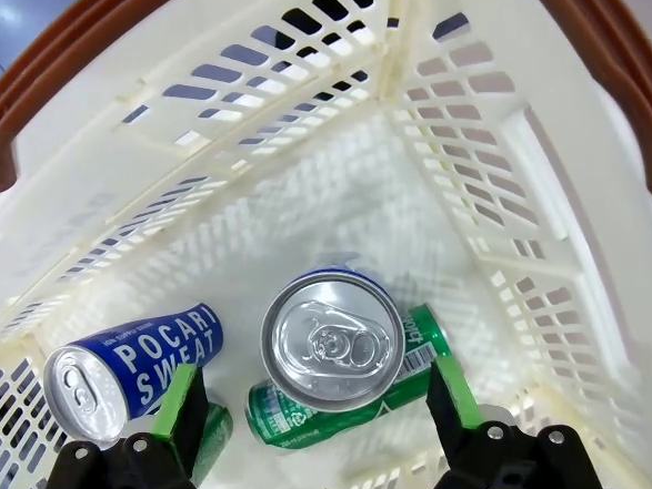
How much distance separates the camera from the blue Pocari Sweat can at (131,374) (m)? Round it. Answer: 0.16 m.
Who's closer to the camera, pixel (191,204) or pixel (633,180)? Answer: Pixel (633,180).
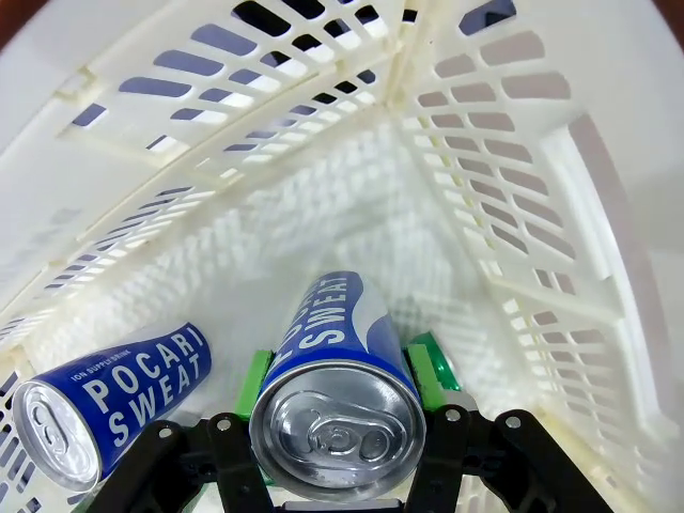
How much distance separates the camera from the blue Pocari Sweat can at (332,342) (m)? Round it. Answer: 0.12 m.
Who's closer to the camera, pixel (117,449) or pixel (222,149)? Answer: Pixel (117,449).
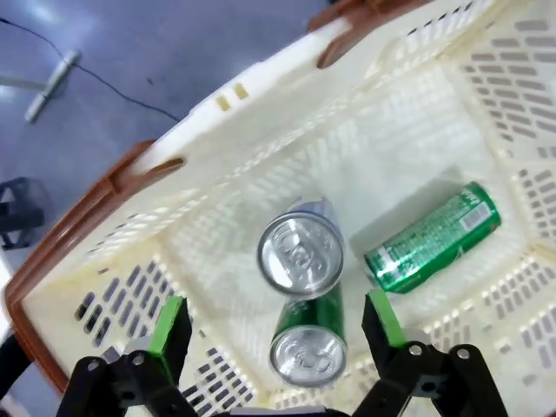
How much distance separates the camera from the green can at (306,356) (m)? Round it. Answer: 0.19 m.
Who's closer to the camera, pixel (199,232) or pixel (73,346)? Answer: Pixel (73,346).
